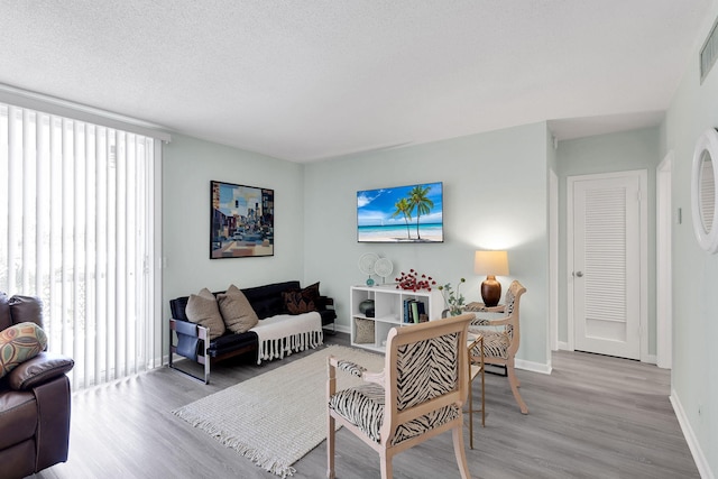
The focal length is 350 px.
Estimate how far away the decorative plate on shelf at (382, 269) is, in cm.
464.5
